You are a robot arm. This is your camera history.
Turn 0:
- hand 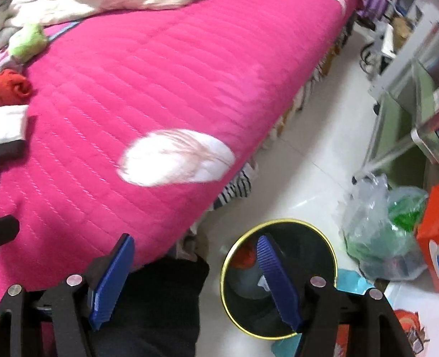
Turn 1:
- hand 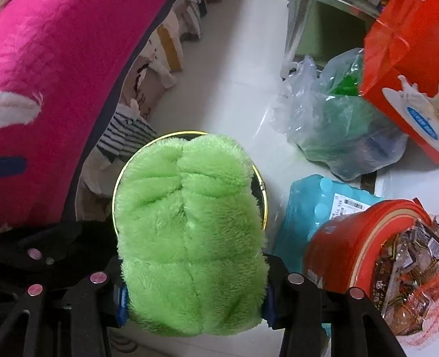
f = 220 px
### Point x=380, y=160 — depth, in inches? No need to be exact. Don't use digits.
fifteen inches

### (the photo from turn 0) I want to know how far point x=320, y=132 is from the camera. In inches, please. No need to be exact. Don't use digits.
thirty inches

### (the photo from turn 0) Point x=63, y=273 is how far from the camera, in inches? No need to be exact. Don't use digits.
six inches

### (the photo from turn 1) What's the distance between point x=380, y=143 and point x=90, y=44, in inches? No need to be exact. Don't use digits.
twenty-one inches

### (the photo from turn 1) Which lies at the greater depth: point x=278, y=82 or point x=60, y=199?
point x=278, y=82

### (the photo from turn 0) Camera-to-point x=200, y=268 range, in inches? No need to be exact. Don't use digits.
seventeen inches

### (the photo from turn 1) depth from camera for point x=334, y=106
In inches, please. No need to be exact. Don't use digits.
thirteen inches

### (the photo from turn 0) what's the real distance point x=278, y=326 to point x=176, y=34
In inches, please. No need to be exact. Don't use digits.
twenty-one inches

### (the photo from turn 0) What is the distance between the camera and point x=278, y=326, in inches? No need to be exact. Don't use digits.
fifteen inches

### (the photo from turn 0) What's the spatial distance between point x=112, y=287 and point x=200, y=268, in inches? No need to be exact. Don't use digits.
fifteen inches

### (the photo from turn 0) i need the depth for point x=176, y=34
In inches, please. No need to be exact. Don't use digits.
nine inches

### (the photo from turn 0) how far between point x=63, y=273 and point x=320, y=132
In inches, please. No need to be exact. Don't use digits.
thirty-three inches

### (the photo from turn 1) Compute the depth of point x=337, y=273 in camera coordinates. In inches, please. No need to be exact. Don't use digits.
nine inches

